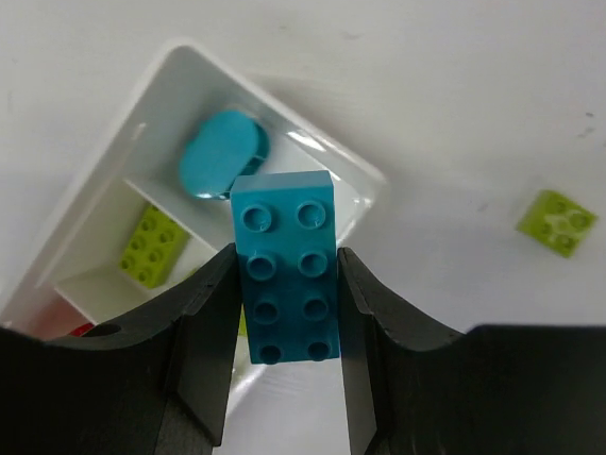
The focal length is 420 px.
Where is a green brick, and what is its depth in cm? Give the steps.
Location: (555, 220)
Opposite edges: (543, 244), (570, 199)
Apparent size = sqrt((570 - 543)**2 + (244 - 199)**2) = 52 px
Real size ~ 3.2 cm
Depth = focal length * real size / apparent size = 420 * 3.2 / 52 = 25.8 cm
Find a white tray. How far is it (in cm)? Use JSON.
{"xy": [186, 85], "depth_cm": 24.4}
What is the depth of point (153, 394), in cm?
6.2
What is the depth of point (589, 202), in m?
0.27
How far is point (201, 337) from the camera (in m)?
0.09
